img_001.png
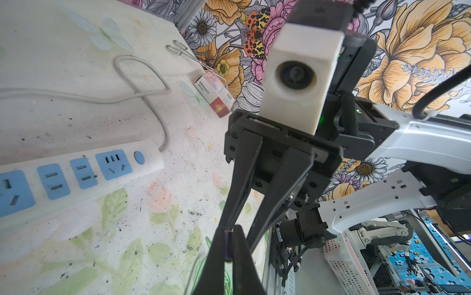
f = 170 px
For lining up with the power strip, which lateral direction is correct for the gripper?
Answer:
left
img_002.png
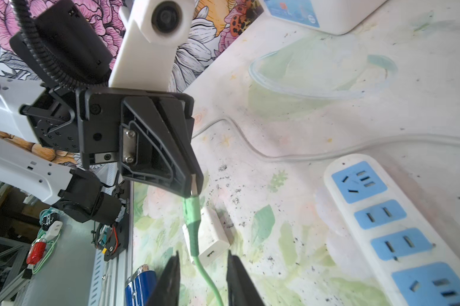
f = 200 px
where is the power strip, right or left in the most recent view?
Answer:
right
